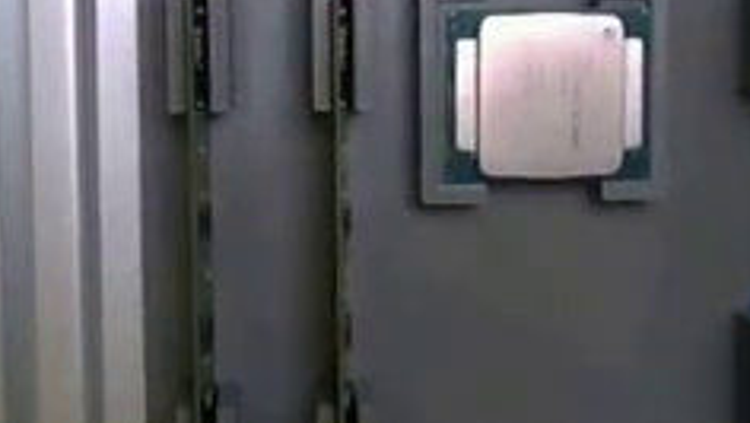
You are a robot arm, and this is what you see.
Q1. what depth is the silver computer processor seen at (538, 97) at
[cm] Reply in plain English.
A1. Approximately 32.2 cm.

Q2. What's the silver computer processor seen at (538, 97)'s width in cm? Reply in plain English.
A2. It measures about 4.9 cm.

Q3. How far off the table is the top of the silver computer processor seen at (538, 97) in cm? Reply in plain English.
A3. Its top is 1.7 cm up.

